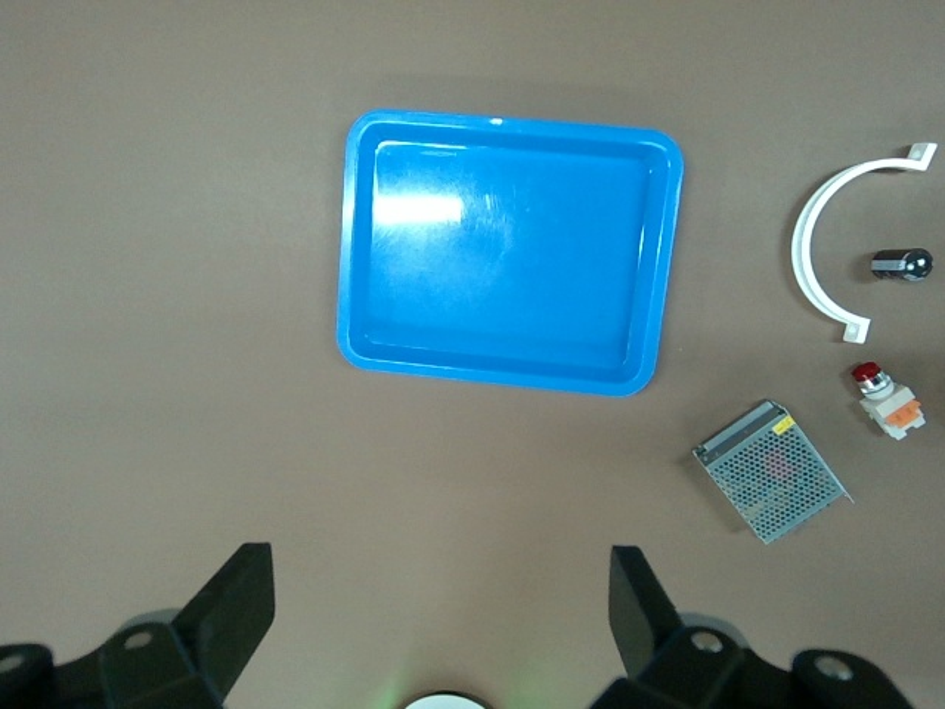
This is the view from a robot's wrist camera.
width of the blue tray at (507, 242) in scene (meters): 0.33
